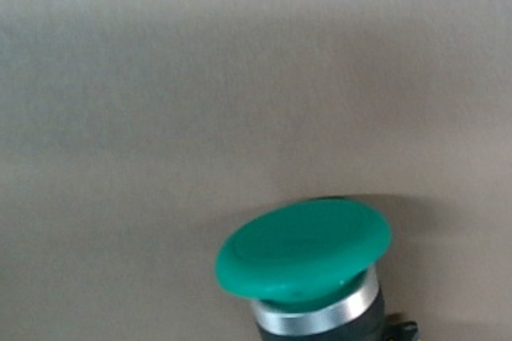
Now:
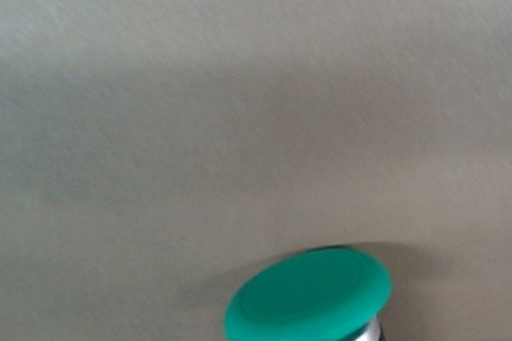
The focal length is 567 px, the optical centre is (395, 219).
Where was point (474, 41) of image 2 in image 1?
out of view
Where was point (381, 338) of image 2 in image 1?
moved
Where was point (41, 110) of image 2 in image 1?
out of view
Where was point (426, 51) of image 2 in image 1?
out of view
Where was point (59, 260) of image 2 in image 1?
out of view
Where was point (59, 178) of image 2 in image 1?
out of view
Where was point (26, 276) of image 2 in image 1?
out of view
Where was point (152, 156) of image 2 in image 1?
out of view
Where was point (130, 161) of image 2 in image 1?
out of view
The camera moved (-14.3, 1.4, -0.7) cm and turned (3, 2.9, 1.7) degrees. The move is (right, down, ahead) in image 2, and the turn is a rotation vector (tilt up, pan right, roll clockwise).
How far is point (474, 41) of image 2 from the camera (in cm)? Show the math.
Match in image 1: out of view, so can't triangulate
Depth ≈ 12.9 cm
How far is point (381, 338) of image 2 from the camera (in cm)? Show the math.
Match in image 1: it moved, so can't triangulate
Depth ≈ 12.9 cm
